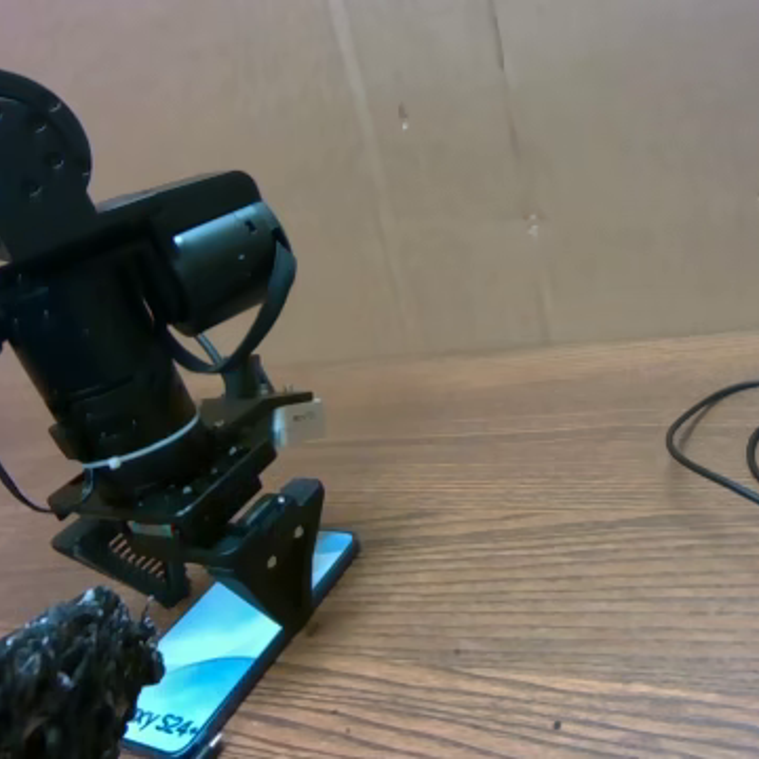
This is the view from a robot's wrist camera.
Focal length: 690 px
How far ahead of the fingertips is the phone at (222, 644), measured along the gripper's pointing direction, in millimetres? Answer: 199
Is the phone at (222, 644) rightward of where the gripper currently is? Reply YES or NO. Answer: NO
